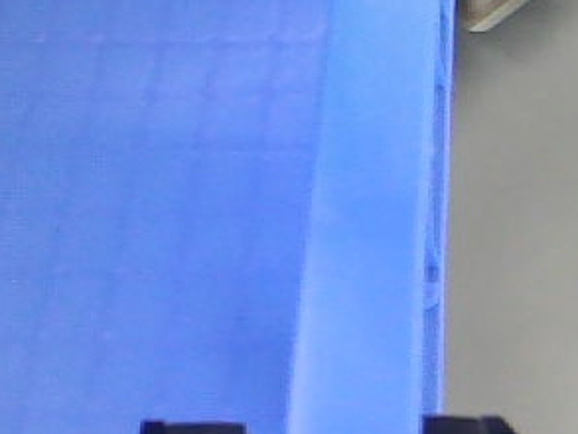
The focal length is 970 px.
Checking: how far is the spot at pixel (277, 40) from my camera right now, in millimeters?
355 millimeters
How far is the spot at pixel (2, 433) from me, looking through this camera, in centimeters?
27.5 centimeters
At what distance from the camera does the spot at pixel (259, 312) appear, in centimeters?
35.1 centimeters
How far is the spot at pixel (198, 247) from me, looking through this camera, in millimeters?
297 millimeters
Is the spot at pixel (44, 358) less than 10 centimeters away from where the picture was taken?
no
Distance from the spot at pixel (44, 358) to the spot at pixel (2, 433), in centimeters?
2.4 centimeters
